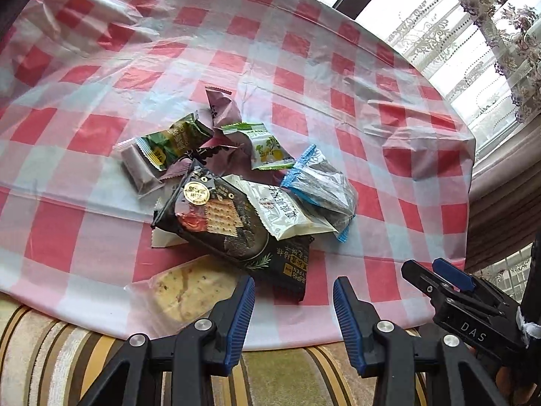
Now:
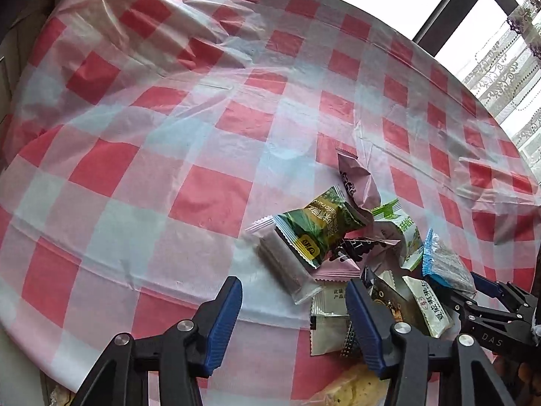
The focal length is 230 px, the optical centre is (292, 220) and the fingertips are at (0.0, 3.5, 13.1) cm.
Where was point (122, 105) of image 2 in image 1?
[51, 83]
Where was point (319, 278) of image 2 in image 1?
[163, 178]
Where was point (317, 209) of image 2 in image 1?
[172, 128]
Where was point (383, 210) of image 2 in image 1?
[237, 126]
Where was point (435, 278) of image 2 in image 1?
[296, 192]
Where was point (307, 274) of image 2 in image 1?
[152, 175]
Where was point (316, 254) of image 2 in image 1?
[163, 160]
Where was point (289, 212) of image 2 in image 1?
[150, 134]
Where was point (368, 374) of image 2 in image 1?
[206, 267]
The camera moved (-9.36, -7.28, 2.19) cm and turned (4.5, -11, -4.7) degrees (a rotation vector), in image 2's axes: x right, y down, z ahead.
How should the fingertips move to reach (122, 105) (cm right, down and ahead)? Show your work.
In image 1: (51, 83)
Lens distortion: too large to triangulate
Depth ~ 18.3 cm
Right of the camera ~ -19.6 cm
Down from the camera ~ -13.3 cm
Offset = (right, down, depth) - fingertips = (-19.6, -13.3, 18.3) - (0.0, 3.5, 13.1) = (-19.6, -16.8, 5.2) cm
Would the fingertips close on that exact spot? no
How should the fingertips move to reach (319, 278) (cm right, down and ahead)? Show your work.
In image 1: (163, 178)
Lens distortion: too large to triangulate
Depth ~ 16.9 cm
Right of the camera ~ 2.1 cm
Down from the camera ~ 4.4 cm
Offset = (right, down, depth) - fingertips = (2.1, 4.4, 16.9) - (0.0, 3.5, 13.1) = (2.1, 0.9, 3.8) cm
Would the fingertips close on that exact spot? no
